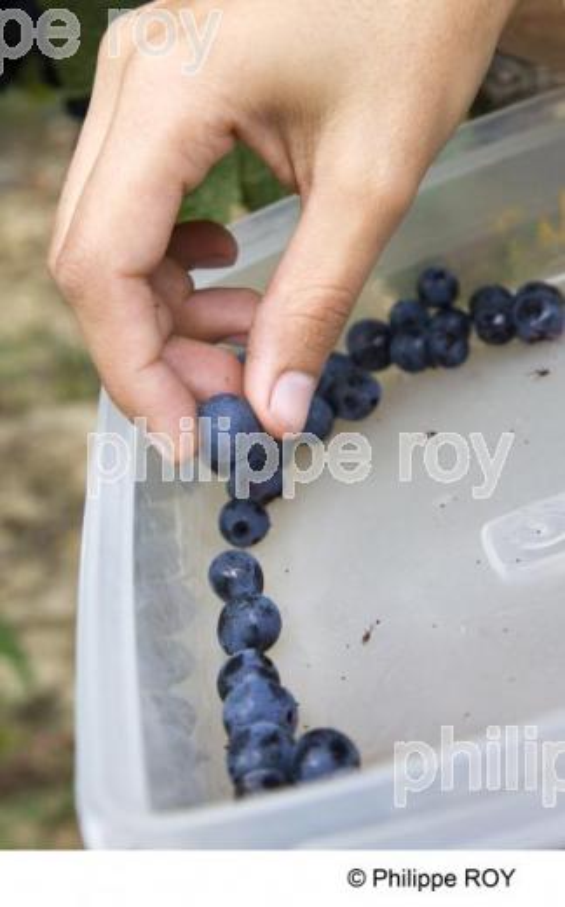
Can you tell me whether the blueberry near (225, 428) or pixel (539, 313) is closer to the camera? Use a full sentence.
Weighing the blueberry near (225, 428) against pixel (539, 313) for camera distance, the nearer is the blueberry near (225, 428).
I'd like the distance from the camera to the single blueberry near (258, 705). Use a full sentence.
The distance between the lens and the single blueberry near (258, 705) is 0.380 m.
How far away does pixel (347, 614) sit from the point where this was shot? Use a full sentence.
Relative to the camera, pixel (347, 614) sits at a depth of 0.423 m.
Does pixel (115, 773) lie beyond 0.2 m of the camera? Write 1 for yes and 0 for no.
1
